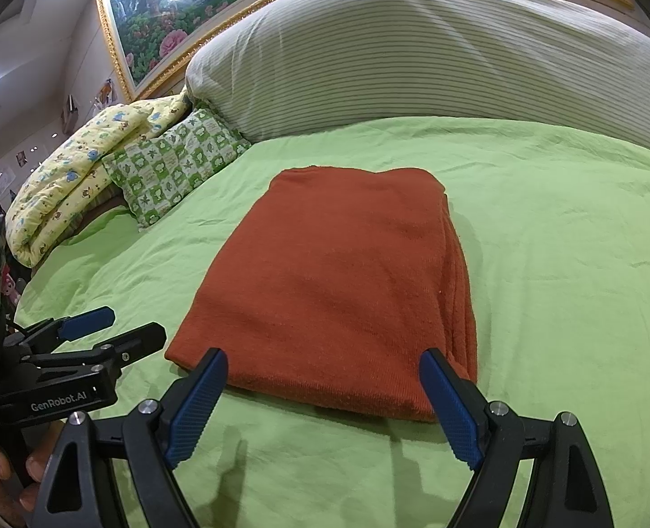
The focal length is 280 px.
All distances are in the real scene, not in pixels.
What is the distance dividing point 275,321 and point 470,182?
11.31 inches

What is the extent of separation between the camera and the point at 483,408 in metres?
0.069

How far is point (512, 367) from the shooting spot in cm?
14.4

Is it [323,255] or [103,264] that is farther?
[103,264]

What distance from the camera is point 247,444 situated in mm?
143

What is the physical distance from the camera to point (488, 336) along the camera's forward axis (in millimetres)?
167

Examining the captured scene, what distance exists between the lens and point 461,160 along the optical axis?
0.349 m

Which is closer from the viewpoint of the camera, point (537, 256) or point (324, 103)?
point (537, 256)

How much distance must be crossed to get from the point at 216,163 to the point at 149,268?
35.9 centimetres

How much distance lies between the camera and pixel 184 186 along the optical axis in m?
0.581

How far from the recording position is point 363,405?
13.5 centimetres

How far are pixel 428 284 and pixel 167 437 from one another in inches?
6.51

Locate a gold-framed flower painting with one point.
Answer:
(154, 28)

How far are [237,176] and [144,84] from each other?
88.5 centimetres

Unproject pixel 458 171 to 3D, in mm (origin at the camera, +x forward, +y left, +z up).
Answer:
(332, -181, 127)

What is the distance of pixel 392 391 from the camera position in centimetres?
13.2

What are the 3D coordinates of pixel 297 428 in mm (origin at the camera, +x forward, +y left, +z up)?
(149, 17, -100)

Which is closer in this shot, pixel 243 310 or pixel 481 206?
pixel 243 310
